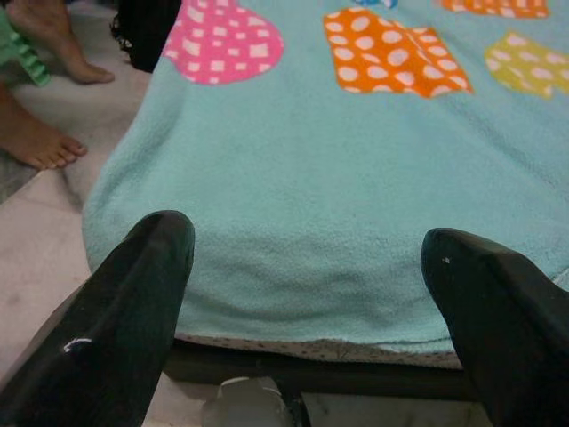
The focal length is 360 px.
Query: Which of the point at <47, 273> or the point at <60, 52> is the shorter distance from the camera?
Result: the point at <47, 273>
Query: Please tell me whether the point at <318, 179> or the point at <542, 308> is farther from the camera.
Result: the point at <318, 179>
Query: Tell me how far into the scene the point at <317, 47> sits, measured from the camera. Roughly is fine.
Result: about 346mm
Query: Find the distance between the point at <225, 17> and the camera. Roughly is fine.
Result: about 356mm
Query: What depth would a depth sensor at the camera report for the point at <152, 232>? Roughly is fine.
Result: about 82mm
